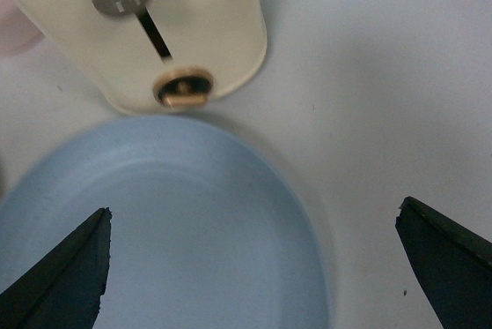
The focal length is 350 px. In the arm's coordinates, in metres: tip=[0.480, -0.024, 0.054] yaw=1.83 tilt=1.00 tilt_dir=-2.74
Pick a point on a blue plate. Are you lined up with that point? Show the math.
Blue plate: pixel (215, 257)
Where the gripper would land if lowered vertically: (266, 260)
Offset right in the image ~ -0.032 m
Offset up in the image ~ 0.002 m
Image right, in the arm's axes = (cos(yaw), sin(yaw)) = (cos(1.83), sin(1.83)) = (-0.256, 0.967)
Image up, in the arm's axes = (-sin(yaw), cos(yaw)) = (-0.967, -0.256)
Move = offset right * image right + offset up * image up = -0.032 * (-0.256, 0.967) + 0.002 * (-0.967, -0.256) = (0.006, -0.031) m
Goal = tip + move = (0.480, -0.024) + (0.006, -0.031) = (0.486, -0.055) m
Length of the move = sqrt(0.006**2 + (-0.031)**2) = 0.032 m
Lined up (within 0.02 m)? 0.032 >= 0.02, so no
